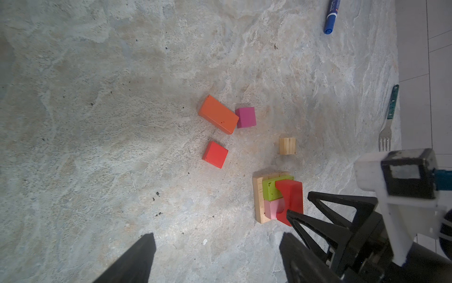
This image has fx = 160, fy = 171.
- The red cube at <215, 153> less wide than 70 millimetres?
- yes
- Not the length, the width: how wide is the orange brick at <214, 111>?
- 33 millimetres
- Could you figure out which of the dark handle and the red cube at <215, 153> is farther away?
- the dark handle
- Quick question, how long is the orange brick at <214, 111>?
- 60 millimetres
